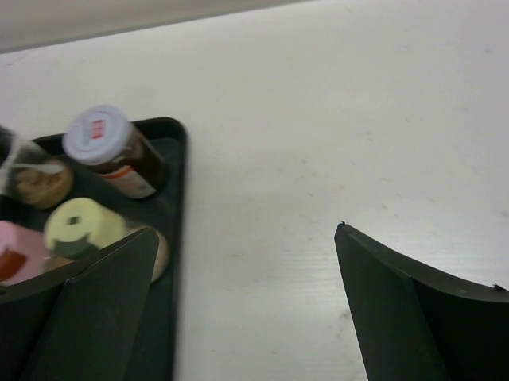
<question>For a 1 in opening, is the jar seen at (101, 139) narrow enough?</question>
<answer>Nope.</answer>
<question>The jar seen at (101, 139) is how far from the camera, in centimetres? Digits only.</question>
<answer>28.3</answer>
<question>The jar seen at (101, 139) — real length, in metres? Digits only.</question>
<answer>0.109</answer>
